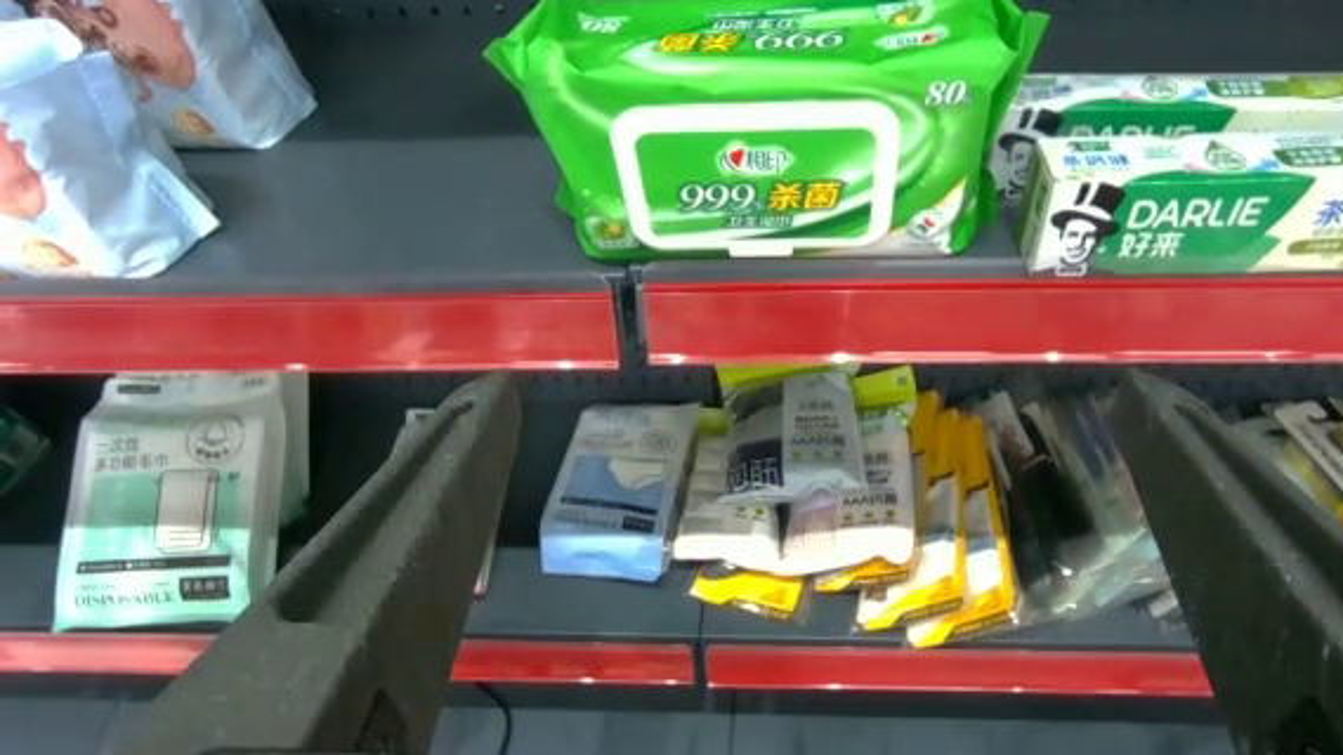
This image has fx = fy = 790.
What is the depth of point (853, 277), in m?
0.374
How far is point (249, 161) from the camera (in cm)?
48.2
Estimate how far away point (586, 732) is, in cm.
104.0
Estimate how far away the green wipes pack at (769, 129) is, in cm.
32.4
